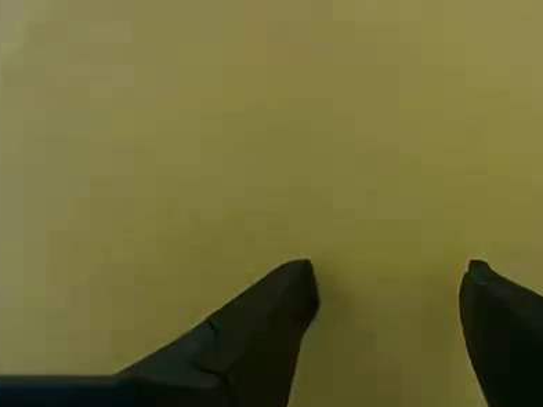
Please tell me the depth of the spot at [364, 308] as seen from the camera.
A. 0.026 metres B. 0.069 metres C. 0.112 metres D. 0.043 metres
C
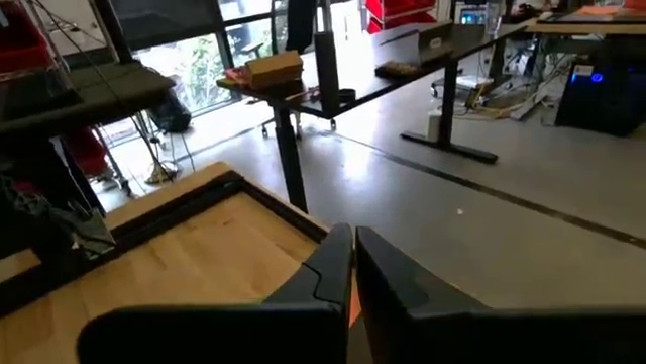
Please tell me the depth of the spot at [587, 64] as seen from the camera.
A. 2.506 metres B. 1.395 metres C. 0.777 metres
A
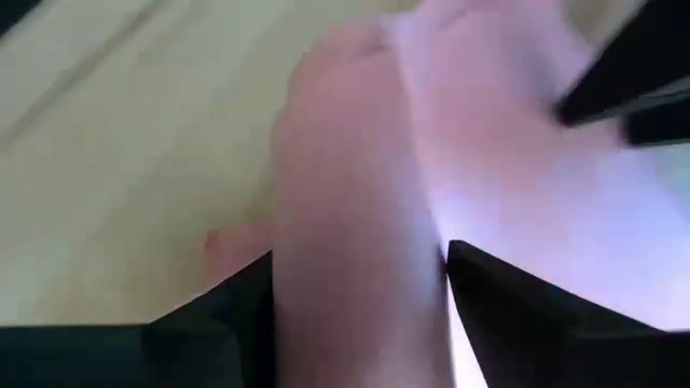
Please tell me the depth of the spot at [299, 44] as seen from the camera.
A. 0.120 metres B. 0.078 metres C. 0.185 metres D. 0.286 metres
A
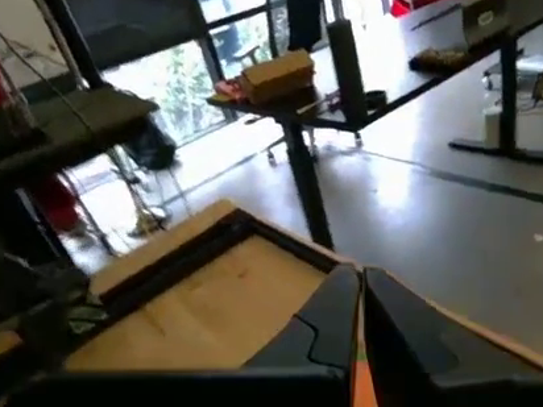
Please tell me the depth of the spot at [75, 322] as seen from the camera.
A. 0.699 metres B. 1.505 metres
A
